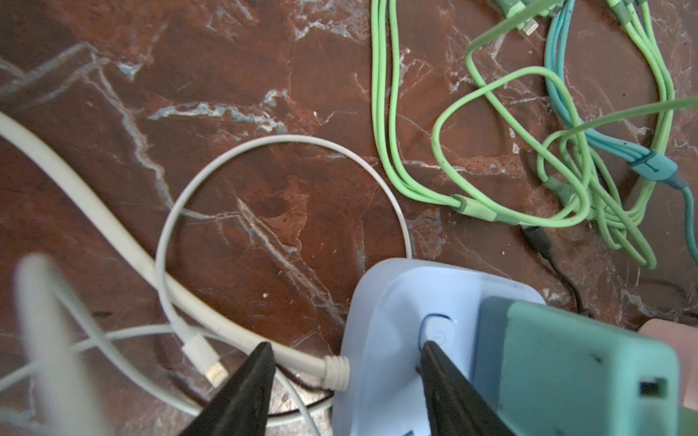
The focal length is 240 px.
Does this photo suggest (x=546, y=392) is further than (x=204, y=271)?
No

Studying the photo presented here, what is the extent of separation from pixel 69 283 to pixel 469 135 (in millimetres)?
200

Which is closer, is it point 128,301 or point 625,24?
point 128,301

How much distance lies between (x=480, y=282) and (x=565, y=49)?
0.585 feet

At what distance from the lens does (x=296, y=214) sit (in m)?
0.118

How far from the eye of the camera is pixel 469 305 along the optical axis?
0.101m

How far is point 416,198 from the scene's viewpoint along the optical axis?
13.0cm

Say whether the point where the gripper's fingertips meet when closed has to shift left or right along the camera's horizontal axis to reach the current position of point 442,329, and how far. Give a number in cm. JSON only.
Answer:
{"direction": "right", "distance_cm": 3.8}

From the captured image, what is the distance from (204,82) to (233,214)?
0.185ft

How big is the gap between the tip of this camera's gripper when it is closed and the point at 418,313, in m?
0.032

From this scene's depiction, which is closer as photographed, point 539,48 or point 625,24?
point 539,48

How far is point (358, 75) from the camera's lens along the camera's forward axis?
12.9 centimetres

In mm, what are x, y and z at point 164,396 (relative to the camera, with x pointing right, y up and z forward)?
(-76, -70, 102)

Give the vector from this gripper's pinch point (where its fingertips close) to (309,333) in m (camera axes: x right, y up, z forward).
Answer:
(-0.018, -0.002, 0.024)

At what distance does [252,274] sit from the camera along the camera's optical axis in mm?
112

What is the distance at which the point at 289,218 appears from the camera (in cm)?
11.7

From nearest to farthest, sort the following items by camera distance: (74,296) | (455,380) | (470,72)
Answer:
(455,380) < (74,296) < (470,72)

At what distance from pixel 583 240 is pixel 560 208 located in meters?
0.030

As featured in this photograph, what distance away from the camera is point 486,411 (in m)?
0.062

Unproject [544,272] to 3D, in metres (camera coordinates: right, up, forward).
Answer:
(0.128, -0.034, 0.159)

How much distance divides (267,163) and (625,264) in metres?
0.258

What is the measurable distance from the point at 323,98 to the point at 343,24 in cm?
3.9

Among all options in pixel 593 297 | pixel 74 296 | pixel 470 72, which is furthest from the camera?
pixel 593 297

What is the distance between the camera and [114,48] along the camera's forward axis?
10.0 centimetres

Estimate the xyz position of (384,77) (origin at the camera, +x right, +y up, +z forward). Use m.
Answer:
(0.019, 0.067, 0.127)

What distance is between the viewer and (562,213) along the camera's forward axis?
0.472 ft

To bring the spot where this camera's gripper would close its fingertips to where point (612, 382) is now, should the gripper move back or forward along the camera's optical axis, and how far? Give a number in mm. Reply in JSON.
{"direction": "back", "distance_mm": 32}
